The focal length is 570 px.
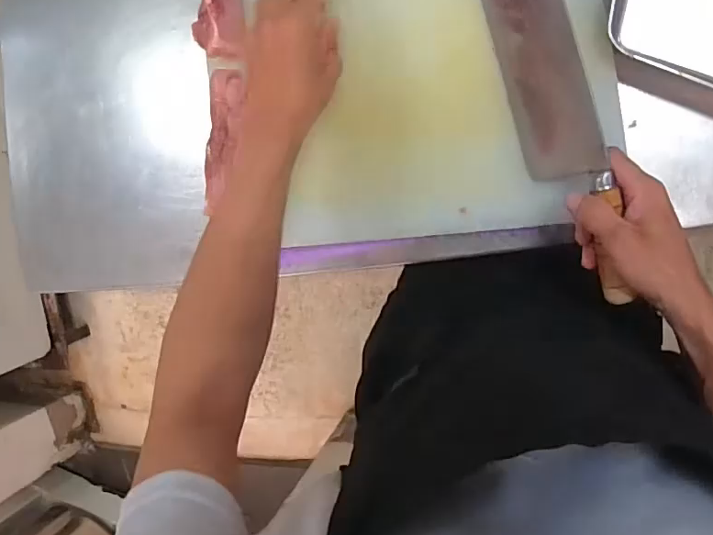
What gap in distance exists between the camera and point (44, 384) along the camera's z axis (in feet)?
5.889

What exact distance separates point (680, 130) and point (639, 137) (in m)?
0.043

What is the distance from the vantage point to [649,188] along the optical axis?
1.225 ft

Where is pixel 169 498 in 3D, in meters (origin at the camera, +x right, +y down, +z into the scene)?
(-0.104, 0.130, 0.284)

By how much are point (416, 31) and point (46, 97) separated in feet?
1.632

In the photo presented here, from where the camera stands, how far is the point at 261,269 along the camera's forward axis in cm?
42.8

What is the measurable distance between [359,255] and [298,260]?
0.220 ft

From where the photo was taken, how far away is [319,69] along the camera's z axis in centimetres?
43.7

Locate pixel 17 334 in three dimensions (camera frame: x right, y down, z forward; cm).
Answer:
(-106.9, 23.9, 154.6)

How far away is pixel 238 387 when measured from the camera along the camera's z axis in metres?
0.406

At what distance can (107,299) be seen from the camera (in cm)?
176.2

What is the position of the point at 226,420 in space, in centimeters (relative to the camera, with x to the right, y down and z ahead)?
(-9.4, 11.2, 39.3)

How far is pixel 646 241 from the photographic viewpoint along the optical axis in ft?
1.191

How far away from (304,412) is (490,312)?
119.0 centimetres

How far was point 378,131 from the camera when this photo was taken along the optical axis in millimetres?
503

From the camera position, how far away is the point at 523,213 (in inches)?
19.10
